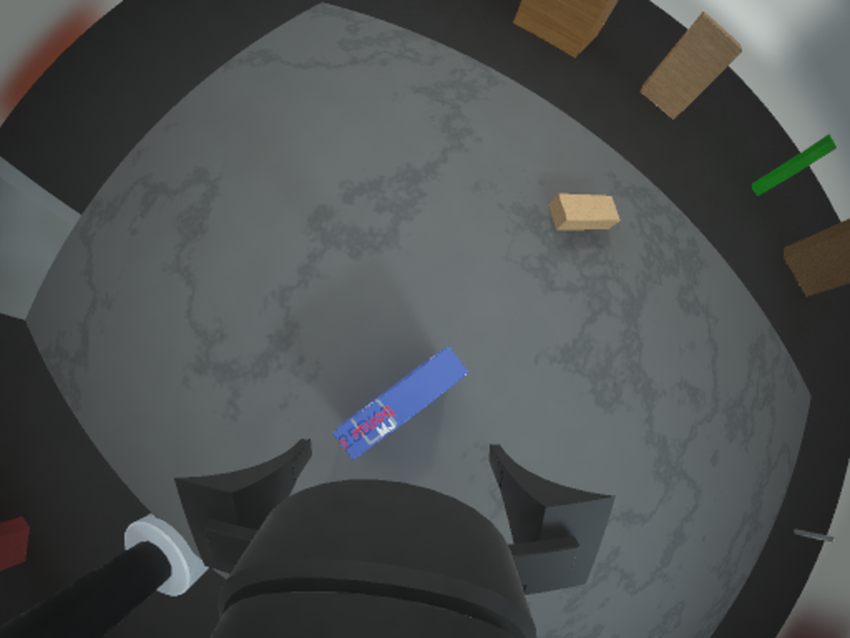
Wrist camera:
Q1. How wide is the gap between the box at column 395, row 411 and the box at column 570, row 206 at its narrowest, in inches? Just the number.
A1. 7.3

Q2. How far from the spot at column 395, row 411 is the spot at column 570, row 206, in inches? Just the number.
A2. 10.4

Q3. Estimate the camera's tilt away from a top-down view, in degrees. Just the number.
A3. 12

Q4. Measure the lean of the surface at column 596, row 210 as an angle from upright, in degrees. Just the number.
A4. 89

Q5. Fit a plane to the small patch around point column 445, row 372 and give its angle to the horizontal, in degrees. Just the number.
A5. 0

